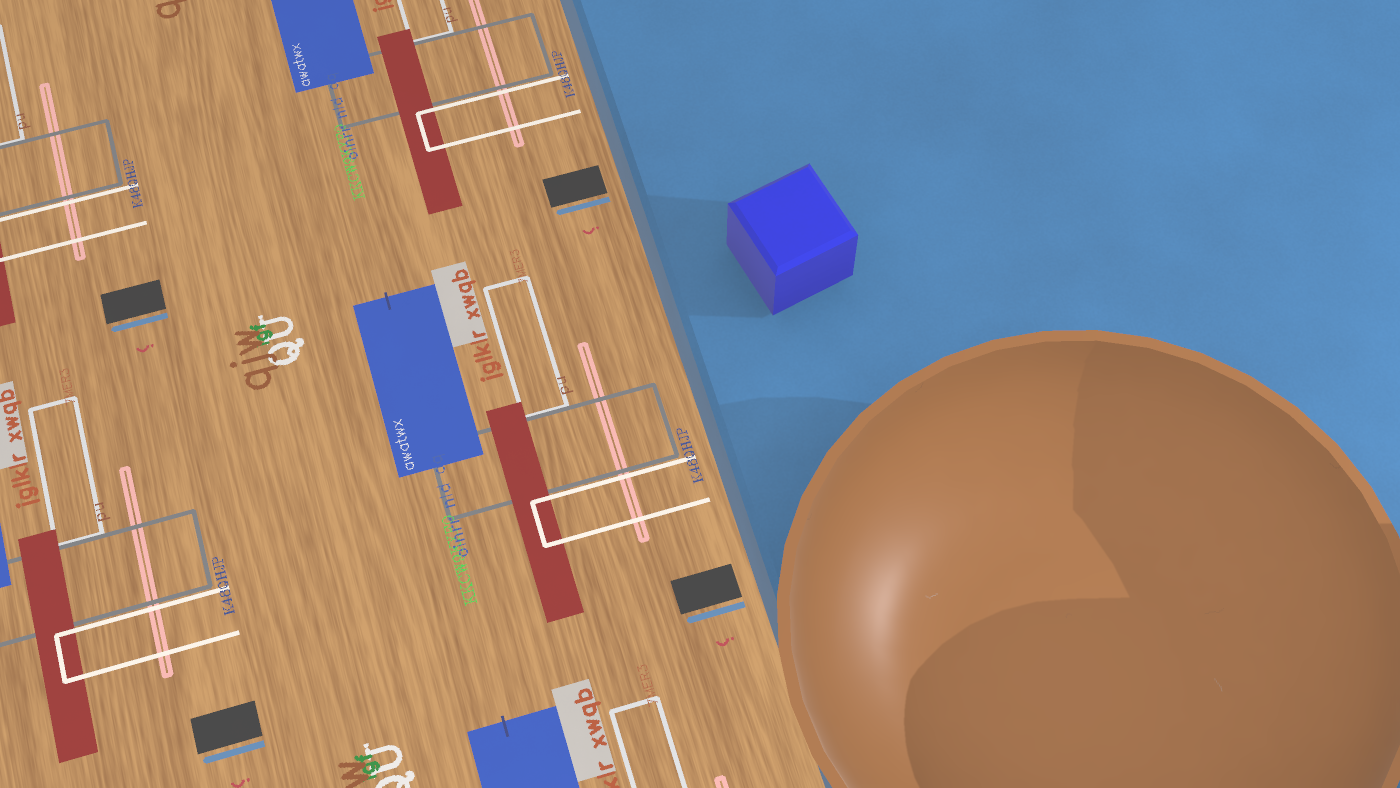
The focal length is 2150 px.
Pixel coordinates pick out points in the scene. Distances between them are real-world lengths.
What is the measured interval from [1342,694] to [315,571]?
84.0 cm

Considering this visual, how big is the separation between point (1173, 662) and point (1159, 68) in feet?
0.595

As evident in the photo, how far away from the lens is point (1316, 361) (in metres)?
0.582

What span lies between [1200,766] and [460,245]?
89.8cm

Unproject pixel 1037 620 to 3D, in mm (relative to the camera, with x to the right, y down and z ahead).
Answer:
(86, 57, 546)

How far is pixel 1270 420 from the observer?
1.763ft

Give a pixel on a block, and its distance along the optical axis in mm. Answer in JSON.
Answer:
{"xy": [791, 239], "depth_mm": 569}

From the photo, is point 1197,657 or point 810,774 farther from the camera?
point 810,774

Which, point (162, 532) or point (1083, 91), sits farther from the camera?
point (162, 532)

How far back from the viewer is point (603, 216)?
4.506ft

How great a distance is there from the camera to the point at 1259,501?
0.546 m

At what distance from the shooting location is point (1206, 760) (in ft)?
1.741

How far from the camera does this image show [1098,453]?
55.7 cm

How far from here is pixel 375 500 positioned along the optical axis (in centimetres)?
129.0

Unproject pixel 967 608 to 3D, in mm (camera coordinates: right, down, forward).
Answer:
(68, 55, 547)

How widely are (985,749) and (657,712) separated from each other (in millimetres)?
715

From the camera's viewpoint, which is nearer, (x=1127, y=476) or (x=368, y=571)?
(x=1127, y=476)

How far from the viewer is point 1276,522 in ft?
1.785
